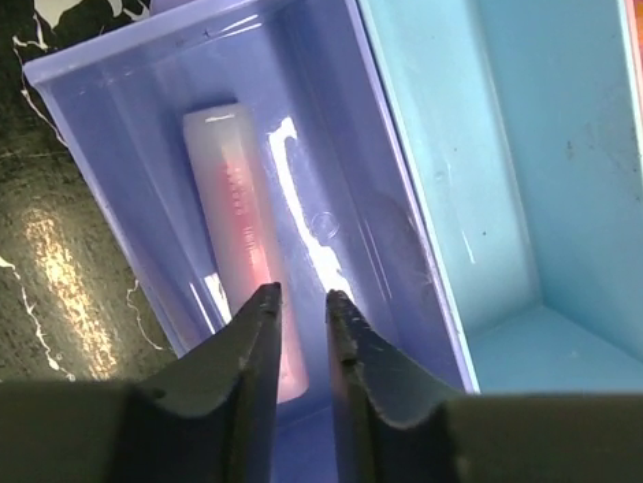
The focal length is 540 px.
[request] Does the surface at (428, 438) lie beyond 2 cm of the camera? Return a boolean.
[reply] true
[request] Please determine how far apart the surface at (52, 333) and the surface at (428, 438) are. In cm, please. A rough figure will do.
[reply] ~19 cm
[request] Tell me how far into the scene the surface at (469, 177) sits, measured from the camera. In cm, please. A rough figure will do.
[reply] ~23 cm
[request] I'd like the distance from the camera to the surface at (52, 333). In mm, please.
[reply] ~199 mm
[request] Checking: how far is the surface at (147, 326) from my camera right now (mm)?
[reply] ~209 mm
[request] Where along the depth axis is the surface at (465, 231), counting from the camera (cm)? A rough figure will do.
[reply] ~23 cm
